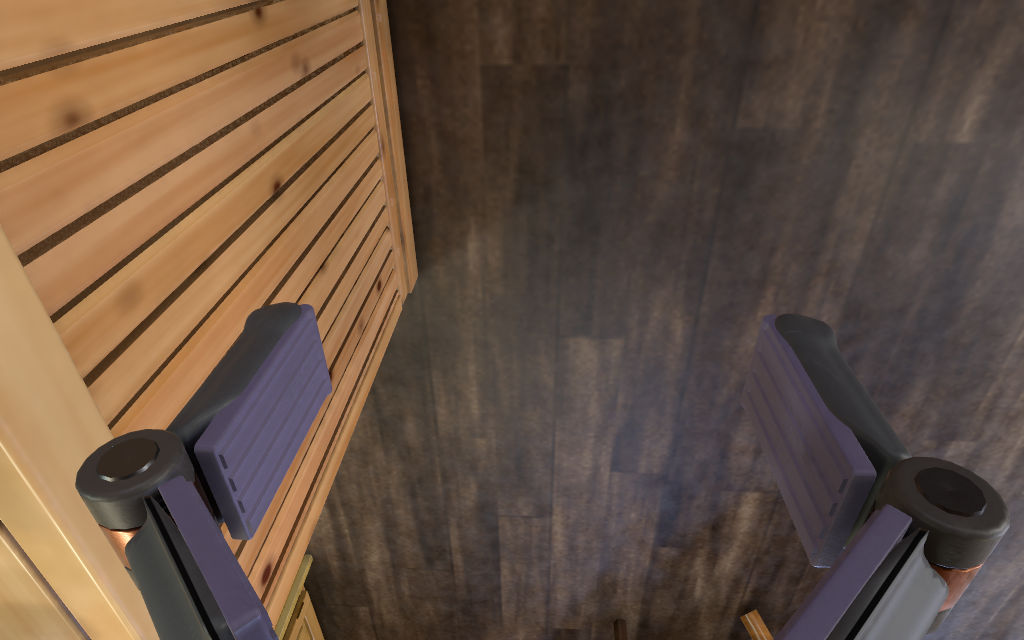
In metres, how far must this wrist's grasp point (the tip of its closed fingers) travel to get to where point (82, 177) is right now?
0.379

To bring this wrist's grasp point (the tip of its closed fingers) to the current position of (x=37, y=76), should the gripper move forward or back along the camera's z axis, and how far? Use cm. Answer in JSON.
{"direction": "forward", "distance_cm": 20.6}

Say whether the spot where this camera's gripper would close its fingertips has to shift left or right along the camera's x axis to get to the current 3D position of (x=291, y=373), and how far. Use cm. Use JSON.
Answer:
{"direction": "left", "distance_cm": 5.0}

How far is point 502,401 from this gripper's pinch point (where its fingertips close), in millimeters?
1364

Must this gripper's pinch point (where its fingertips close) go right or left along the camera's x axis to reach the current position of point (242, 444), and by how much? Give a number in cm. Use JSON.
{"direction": "left", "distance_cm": 5.1}

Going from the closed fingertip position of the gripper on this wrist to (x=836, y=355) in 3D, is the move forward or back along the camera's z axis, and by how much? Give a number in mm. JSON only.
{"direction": "back", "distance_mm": 22}

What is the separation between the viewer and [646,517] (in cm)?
169.4

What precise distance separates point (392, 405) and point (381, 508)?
413 mm

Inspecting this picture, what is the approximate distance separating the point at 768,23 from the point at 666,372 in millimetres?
743

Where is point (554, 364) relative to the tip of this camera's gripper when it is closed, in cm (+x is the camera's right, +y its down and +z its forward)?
(9.6, 9.8, 127.4)

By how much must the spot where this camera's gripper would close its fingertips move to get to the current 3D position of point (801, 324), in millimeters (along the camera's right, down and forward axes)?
(53, -6, -16)

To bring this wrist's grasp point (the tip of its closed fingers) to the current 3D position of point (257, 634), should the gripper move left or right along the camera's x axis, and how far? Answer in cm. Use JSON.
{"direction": "left", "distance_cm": 3.6}

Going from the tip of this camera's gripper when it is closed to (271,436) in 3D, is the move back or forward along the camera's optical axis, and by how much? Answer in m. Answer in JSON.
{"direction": "back", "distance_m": 0.021}

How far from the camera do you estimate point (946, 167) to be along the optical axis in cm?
109.8

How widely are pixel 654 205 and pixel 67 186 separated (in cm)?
99.0

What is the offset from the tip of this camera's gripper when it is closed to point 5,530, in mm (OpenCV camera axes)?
(-297, 114, 208)

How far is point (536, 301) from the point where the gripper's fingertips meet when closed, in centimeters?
118.2

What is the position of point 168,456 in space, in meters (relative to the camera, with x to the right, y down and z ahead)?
(-0.053, 0.021, 0.093)

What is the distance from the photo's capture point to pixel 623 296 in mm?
1295

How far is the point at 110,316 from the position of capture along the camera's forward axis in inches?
15.92
